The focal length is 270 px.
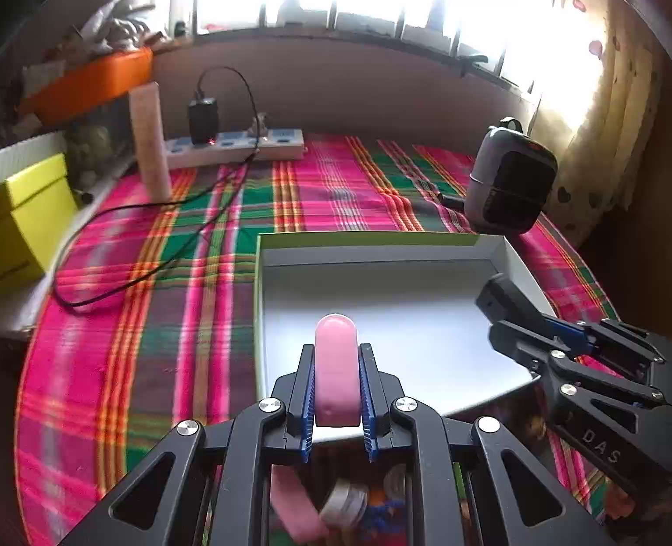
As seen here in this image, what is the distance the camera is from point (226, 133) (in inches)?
14.65

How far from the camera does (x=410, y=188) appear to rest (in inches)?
13.96

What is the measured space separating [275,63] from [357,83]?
6.71 inches

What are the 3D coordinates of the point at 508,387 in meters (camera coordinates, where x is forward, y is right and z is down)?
(0.168, 0.137, 0.089)

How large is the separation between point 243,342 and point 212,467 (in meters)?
0.117

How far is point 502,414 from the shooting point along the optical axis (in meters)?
0.153

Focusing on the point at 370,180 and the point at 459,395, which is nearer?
the point at 459,395

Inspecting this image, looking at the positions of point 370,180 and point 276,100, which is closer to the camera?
point 370,180

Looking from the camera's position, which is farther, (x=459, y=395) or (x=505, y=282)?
(x=459, y=395)

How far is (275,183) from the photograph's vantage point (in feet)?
1.036

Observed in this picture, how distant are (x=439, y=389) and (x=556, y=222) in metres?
0.795

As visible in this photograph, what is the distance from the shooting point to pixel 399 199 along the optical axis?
1.034ft

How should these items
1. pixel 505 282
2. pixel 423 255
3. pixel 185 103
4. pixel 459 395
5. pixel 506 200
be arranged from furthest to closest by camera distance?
pixel 185 103, pixel 506 200, pixel 423 255, pixel 459 395, pixel 505 282

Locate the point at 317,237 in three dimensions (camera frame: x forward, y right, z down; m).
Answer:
(0.208, -0.014, -0.028)

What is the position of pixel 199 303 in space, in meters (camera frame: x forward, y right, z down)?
(0.190, -0.105, 0.023)

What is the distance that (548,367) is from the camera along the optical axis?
0.091 meters

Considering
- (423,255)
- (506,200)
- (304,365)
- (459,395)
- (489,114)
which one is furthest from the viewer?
(489,114)

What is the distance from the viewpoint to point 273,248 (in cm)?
20.8

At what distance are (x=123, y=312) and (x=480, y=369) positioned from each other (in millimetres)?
290

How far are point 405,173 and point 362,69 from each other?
268mm

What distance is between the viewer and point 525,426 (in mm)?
145

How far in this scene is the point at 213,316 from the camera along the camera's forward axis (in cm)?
18.4

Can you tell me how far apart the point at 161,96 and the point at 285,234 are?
0.491m
